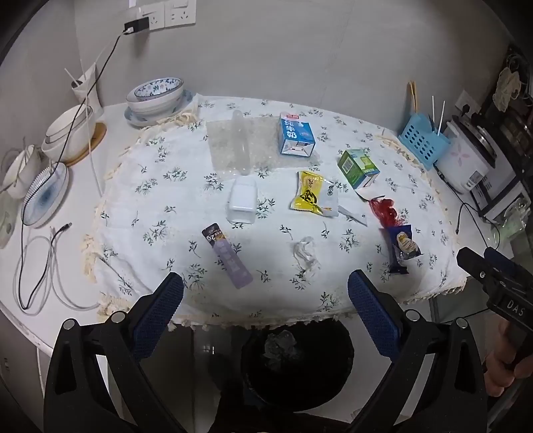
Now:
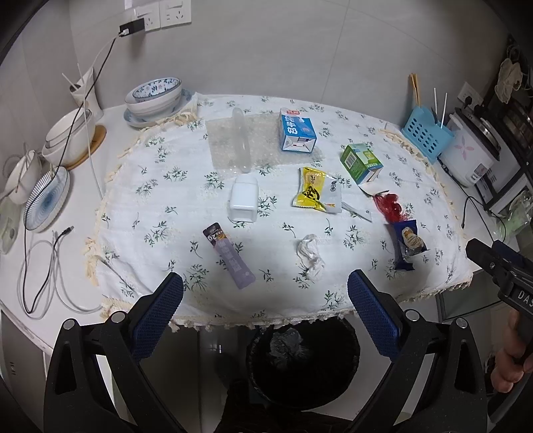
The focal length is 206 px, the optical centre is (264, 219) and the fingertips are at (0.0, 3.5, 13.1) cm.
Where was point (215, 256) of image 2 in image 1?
[213, 256]
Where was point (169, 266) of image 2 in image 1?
[168, 265]
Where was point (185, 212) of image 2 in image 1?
[184, 211]
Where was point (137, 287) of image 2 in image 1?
[135, 285]
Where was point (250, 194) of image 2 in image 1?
[249, 196]
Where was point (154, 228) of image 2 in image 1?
[153, 227]
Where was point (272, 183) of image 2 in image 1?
[271, 186]
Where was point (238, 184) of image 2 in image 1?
[237, 186]
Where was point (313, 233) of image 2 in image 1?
[310, 236]
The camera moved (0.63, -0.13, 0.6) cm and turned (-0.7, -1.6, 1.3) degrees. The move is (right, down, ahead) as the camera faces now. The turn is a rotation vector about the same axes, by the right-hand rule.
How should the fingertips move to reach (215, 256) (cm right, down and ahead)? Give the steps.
In image 1: (213, 256)
Lens distortion: small
Corrected for the turn = (213, 256) rotated by (0.7, 1.6, -1.3) degrees = (220, 254)
Shift in x = 220 - 215 = 5 px, too small to triangulate
Estimated depth: about 28.5 cm
Right of the camera: about -7.1 cm
Down from the camera: about 5.3 cm
From the fingertips = (right, down, depth) - fingertips = (-7.1, 5.3, 28.5) - (0.0, 3.5, 13.1) = (-7.1, 1.8, 15.4) cm
Is that point where the fingertips would close? no
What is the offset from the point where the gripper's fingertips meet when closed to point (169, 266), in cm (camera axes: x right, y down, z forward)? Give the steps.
In image 1: (168, 265)
Lens distortion: small
Corrected for the turn = (168, 265) rotated by (0.7, 1.6, -1.3) degrees = (176, 264)
Shift in x = 176 - 169 = 7 px, too small to triangulate
Estimated depth: about 26.8 cm
Right of the camera: about -13.7 cm
Down from the camera: about 6.8 cm
From the fingertips = (right, down, depth) - fingertips = (-13.7, 6.8, 26.8) - (0.0, 3.5, 13.1) = (-13.7, 3.3, 13.7) cm
Is that point where the fingertips would close? no
